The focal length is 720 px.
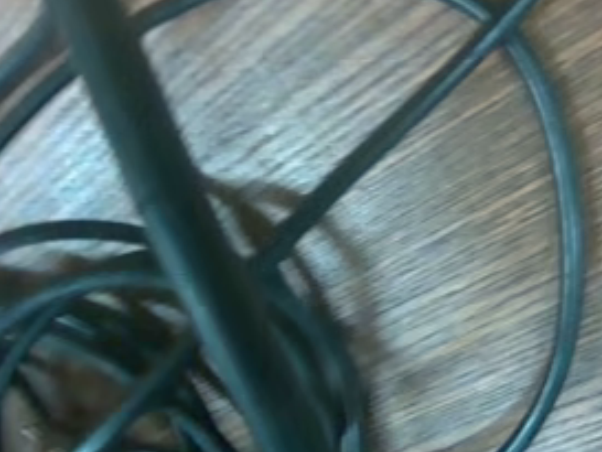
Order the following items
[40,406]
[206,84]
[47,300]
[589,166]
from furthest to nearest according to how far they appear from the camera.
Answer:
[40,406] > [47,300] > [206,84] > [589,166]

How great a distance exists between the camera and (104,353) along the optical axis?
14.9 centimetres

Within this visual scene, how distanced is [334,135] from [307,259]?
0.023 meters

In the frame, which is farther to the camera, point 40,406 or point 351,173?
point 40,406

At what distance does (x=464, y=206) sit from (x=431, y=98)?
1.8 cm

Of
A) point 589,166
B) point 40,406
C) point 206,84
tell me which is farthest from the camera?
point 40,406

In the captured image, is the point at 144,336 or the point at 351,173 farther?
the point at 144,336

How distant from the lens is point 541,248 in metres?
0.107

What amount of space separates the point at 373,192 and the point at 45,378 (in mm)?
96

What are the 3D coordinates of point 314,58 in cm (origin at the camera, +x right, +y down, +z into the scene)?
(0.3, -2.7, 11.6)

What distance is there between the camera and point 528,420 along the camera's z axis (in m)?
0.115

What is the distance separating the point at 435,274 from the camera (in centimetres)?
11.7

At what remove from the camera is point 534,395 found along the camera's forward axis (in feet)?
0.376

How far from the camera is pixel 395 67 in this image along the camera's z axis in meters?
0.110

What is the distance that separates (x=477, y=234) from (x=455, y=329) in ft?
0.057

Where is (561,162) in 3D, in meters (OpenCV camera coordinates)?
(0.038, -0.009, 0.101)

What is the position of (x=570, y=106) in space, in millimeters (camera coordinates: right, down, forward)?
(39, -17, 99)

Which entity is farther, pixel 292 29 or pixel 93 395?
pixel 93 395

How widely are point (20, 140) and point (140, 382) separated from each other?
0.055 meters

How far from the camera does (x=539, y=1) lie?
0.097 meters

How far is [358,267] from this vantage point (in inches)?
4.86

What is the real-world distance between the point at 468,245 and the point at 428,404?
0.103 feet

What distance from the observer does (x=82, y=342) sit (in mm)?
150
